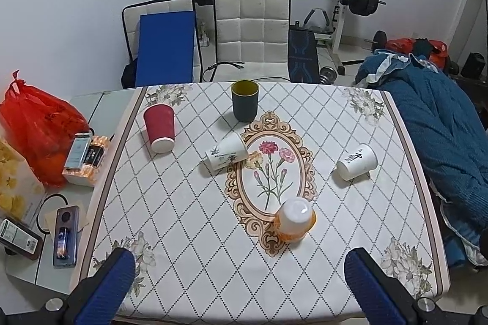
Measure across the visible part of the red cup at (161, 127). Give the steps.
Real size ~ 7.4 cm
Edge pixels: (146, 130), (174, 126)
Size in pixels = sqrt((174 - 146)**2 + (130 - 126)**2) = 28 px
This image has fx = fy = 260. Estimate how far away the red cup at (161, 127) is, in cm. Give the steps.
Distance from the camera = focal length * real size / size in pixels = 260 * 7.4 / 28 = 68.7 cm
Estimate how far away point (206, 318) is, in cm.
44.8
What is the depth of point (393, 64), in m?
1.480
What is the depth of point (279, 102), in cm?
76.4
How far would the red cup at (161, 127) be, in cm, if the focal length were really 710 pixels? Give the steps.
Distance from the camera = focal length * real size / size in pixels = 710 * 7.4 / 28 = 187.6 cm
